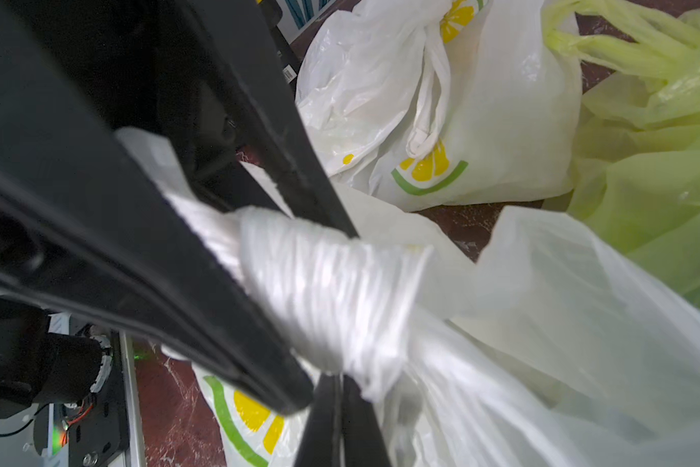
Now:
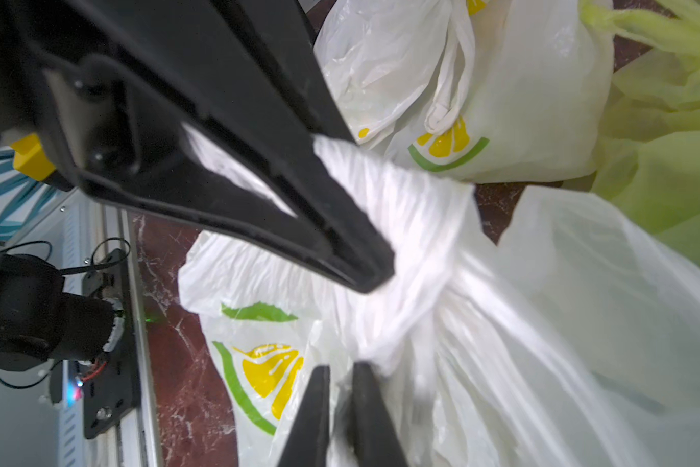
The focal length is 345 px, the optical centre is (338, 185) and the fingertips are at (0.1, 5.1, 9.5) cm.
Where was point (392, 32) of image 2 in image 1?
[371, 62]
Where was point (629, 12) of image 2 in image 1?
[591, 37]
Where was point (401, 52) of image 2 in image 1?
[379, 80]
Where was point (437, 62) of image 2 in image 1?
[415, 89]
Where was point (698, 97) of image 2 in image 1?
[659, 118]
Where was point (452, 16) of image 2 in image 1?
[427, 45]
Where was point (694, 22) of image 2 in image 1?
[651, 46]
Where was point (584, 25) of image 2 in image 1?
[550, 51]
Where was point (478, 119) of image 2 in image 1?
[456, 143]
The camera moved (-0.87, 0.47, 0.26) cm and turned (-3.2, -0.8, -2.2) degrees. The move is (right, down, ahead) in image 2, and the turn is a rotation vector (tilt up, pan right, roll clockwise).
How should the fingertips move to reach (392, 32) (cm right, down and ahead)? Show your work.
In image 1: (371, 62)
Lens distortion: small, but non-square pixels can throw off triangulation
Depth ≈ 26.1 cm
Right of the camera ≈ 4.1 cm
Down from the camera ≈ -10.8 cm
Offset = (right, down, depth) − fingertips = (4.1, -10.8, 26.1) − (0.1, 5.1, 9.5) = (4.0, -15.9, 16.6) cm
If I closed now, would that point be between the fingertips? no
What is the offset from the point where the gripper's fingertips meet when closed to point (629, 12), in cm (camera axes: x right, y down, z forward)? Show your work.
In image 1: (591, 37)
Lens distortion: small, but non-square pixels can throw off triangulation
Depth ≈ 19.9 cm
Right of the camera ≈ 16.9 cm
Down from the camera ≈ -9.4 cm
Offset = (right, down, depth) − fingertips = (16.9, -9.4, 19.9) − (0.1, 5.1, 9.5) = (16.8, -14.5, 10.4) cm
If I closed now, would that point be between the fingertips? no
